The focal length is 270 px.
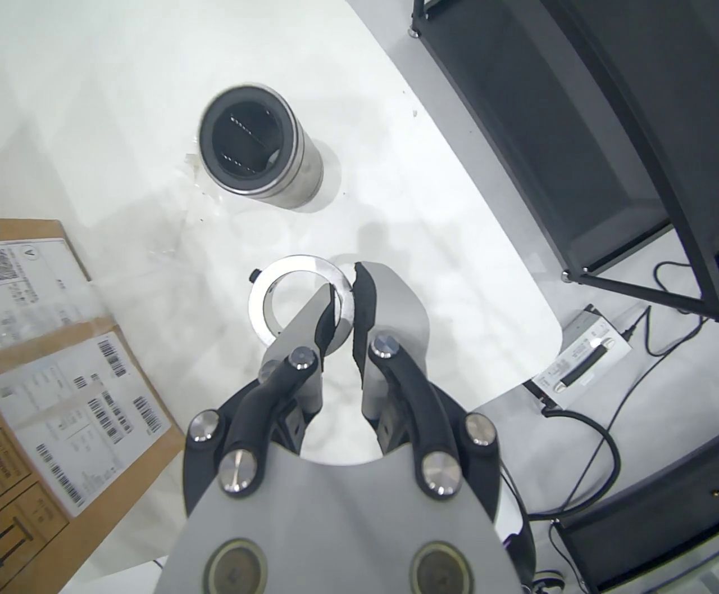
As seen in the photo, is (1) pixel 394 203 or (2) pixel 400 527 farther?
(1) pixel 394 203

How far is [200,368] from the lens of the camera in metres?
0.231

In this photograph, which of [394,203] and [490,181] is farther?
[490,181]

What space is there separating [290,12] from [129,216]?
19.6 centimetres

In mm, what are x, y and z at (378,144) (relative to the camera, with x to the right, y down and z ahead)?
(22, -95, 180)

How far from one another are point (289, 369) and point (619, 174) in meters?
0.884

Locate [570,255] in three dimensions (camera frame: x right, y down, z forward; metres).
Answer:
(0.567, -0.072, 0.629)

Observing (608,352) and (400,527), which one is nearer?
(400,527)

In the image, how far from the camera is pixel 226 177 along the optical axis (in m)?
0.131

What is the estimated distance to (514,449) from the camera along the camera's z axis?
77.3 cm

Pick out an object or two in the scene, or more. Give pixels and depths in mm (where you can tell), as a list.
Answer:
- steel cylinder [258, 148]: 164 mm
- flat metal ring [281, 306]

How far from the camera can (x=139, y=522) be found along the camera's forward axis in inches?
10.95

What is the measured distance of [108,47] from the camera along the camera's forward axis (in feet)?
0.623

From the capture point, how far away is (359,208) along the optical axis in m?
0.189

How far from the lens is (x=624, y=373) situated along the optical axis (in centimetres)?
67.7

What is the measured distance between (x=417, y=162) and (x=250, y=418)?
177mm

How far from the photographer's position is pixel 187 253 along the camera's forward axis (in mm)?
213

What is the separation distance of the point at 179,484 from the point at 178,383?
0.387 feet
